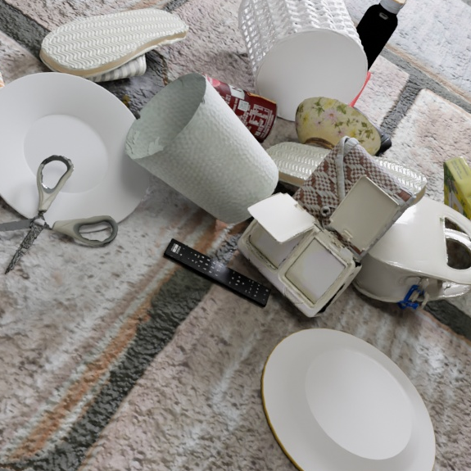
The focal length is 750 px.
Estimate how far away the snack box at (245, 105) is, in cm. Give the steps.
Opposite edges: (206, 76), (262, 142)
True size ≈ 13.0 cm
Size in pixels = √((262 - 206)² + (142 - 76)²) = 87 px
Depth = focal length · true size / size in pixels = 750 · 13.0 / 87 = 112.1 cm
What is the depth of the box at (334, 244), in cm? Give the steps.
Opposite edges: (366, 176), (278, 290)
True size ≈ 17.3 cm
Size in pixels = √((366 - 278)² + (290 - 176)²) = 144 px
Depth = focal length · true size / size in pixels = 750 · 17.3 / 144 = 90.1 cm
